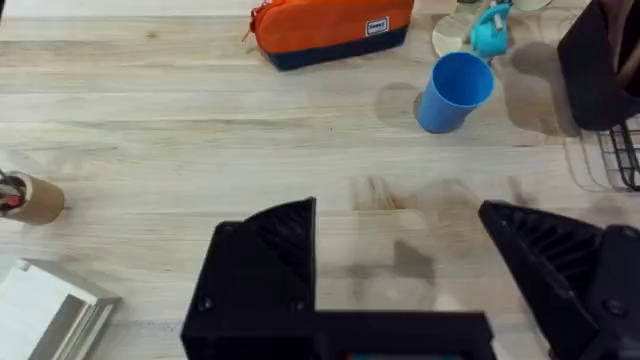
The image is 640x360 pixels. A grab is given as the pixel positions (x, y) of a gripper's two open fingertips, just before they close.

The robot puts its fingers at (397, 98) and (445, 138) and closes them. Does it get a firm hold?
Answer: No

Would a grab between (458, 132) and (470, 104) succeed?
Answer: Yes

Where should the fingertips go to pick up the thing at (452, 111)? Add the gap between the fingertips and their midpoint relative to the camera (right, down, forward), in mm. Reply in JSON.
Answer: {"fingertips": [[417, 87], [466, 126]], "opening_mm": 78, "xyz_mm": [157, -97, 459]}

